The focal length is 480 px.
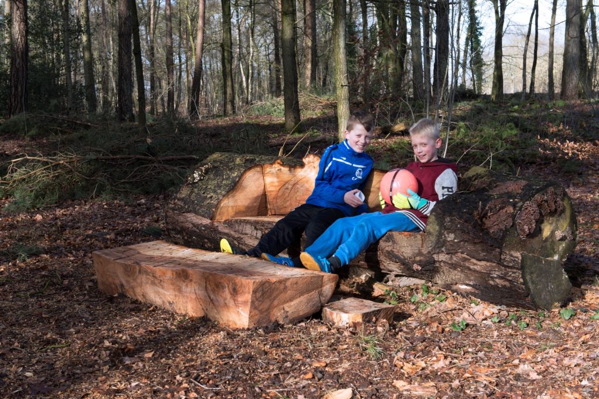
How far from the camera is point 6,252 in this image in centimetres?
507

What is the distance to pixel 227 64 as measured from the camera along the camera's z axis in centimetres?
1888

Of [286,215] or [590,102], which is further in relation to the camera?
[590,102]

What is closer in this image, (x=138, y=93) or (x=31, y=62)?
(x=138, y=93)

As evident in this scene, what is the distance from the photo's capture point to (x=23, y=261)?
16.0ft

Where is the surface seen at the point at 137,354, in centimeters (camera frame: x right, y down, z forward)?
(-103, 98, 303)

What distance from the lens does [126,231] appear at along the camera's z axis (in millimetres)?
6035

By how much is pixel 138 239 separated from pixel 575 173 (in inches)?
256

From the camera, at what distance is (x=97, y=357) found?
2.97 metres

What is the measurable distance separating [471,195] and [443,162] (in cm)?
56

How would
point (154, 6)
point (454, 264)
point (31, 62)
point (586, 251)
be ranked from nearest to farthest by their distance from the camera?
1. point (454, 264)
2. point (586, 251)
3. point (31, 62)
4. point (154, 6)

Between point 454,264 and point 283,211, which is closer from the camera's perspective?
point 454,264

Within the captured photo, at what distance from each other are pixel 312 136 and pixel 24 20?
8553 mm

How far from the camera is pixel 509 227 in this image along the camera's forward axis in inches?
128

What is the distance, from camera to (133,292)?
405 centimetres

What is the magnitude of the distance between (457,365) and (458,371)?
2.7 inches

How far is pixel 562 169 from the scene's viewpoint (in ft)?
24.7

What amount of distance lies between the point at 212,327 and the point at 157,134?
6.18 m

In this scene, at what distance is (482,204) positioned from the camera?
3391 mm

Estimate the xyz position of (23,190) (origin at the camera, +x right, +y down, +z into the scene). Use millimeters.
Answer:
(-3957, -126, 6836)

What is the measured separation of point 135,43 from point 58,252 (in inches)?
249

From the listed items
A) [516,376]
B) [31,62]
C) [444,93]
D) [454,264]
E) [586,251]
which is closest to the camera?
[516,376]

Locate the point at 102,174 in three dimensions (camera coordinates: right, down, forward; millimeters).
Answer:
(-3052, -390, 7387)
